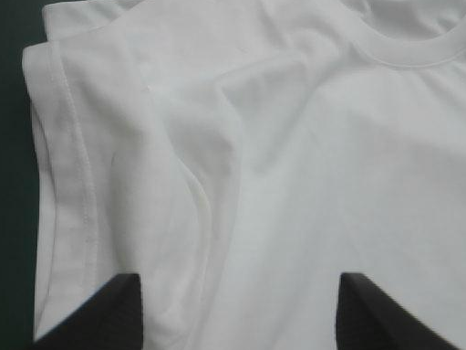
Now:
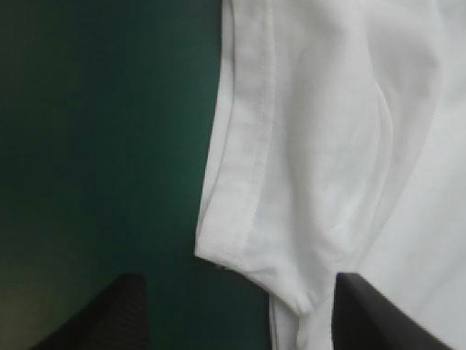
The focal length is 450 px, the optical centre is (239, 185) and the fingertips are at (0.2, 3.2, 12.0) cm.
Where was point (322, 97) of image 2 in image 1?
[135, 193]
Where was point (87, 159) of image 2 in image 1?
out of view
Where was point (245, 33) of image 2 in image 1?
[57, 145]
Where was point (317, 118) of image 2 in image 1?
[134, 213]
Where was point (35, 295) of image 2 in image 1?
out of view
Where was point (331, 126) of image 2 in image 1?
[147, 218]
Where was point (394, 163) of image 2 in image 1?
[214, 236]
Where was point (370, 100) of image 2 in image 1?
[180, 187]
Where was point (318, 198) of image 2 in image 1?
[147, 287]
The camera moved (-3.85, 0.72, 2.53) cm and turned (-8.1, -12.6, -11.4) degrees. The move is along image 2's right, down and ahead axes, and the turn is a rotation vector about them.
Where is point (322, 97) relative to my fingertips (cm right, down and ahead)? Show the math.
Same point in image 1: (135, 193)
Lens distortion: small
Corrected for the turn = (135, 193) rotated by (8.1, 12.6, 11.4) degrees = (242, 119)
Parallax in x = 242 − 322 = -80 px
Pixels from centre = 242 − 239 = 3 px
Depth = (focal length × move right − pixels from centre × move ahead) / parallax = (450 × (-3.85) − 3 × 2.53) / (-80) = (-1732.5 − 7.59) / (-80) = -1740.09 / (-80) = 21.8 cm
Right of the camera = (x − centre x) × depth / focal length = (322 − 239) × 21.8 / 450 = 4.0 cm
Down from the camera = (y − centre y) × depth / focal length = (97 − 185) × 21.8 / 450 = -4.3 cm
From the fingertips = (right, down, depth) − fingertips = (4.0, -4.3, 21.8) − (0.2, 3.2, 12.0) = (3.8, -7.5, 9.8) cm
Would closing now pinch that exact spot? no
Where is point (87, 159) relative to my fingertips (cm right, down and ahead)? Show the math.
Same point in image 1: out of view, so can't triangulate
Estimated depth ≈ 23.1 cm
Right of the camera = (x − centre x) × depth / focal length = (87 − 239) × 23.1 / 450 = -7.8 cm
Down from the camera = (y − centre y) × depth / focal length = (159 − 185) × 23.1 / 450 = -1.3 cm
From the fingertips = (right, down, depth) − fingertips = (-7.8, -1.3, 23.1) − (0.2, 3.2, 12.0) = (-8.0, -4.5, 11.1) cm
Would closing now pinch that exact spot? no
